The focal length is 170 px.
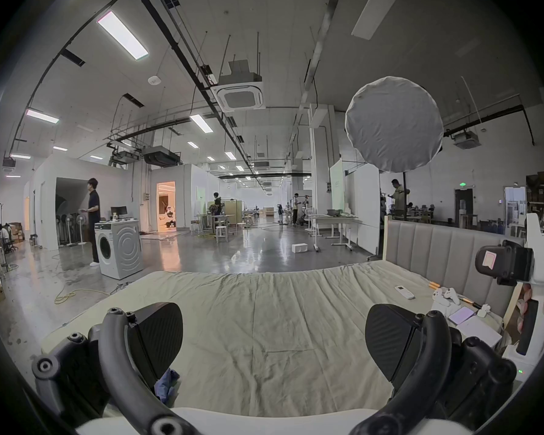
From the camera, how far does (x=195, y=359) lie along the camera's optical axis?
0.40 m

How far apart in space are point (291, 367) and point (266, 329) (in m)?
0.22

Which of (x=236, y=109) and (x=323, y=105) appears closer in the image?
(x=236, y=109)

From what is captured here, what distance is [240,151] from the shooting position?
284.85 inches

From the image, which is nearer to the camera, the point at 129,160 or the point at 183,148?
the point at 129,160

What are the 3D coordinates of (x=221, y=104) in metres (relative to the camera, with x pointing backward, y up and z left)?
(-3.153, 2.439, 1.101)

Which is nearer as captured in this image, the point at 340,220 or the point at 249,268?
the point at 249,268

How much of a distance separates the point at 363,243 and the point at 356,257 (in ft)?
1.87

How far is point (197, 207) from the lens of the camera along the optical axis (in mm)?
6886

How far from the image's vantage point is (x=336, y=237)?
486.3 cm

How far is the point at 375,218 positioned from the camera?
2801mm

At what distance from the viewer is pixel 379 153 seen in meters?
1.25

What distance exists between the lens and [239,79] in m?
2.59

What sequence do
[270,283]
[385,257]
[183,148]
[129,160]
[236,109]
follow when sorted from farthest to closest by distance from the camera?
[183,148] > [129,160] > [236,109] > [385,257] > [270,283]

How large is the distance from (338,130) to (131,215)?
29.548 ft

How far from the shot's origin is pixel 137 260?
2.20m

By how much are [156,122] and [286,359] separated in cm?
789.1

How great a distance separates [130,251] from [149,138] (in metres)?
6.12

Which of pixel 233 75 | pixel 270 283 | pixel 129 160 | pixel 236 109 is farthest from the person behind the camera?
pixel 129 160

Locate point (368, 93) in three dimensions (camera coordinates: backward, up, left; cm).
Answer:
(-94.2, 92.9, -70.6)

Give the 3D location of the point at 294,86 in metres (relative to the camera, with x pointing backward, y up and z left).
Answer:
(-4.700, 4.358, -0.732)

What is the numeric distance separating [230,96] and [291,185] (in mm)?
5120

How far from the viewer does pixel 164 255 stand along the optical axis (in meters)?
3.39
